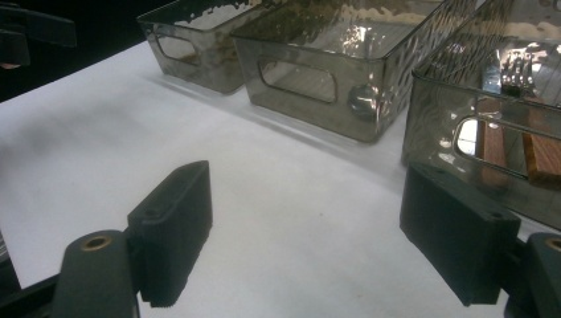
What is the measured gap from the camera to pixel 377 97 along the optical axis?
21.0 centimetres

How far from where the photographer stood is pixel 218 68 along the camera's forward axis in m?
0.317

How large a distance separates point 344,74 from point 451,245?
0.160 m

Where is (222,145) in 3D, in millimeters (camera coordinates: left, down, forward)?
(55, -13, 276)

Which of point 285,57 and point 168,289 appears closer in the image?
point 168,289

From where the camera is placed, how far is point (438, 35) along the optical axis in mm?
263

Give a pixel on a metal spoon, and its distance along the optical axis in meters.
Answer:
(361,101), 0.216 meters

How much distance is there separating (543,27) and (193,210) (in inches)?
16.40

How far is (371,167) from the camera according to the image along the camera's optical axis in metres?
0.226

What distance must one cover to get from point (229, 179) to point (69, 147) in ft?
0.677

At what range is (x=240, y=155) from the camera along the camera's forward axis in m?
0.261

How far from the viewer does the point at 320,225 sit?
0.196 m

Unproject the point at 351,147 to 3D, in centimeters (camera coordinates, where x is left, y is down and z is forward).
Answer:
(-6.1, -1.0, 24.6)

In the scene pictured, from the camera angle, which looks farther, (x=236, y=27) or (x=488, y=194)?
(x=236, y=27)

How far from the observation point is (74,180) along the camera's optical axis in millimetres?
273

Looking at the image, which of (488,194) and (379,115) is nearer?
(488,194)

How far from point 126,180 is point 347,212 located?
197 mm

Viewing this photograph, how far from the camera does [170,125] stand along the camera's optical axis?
31.6 centimetres
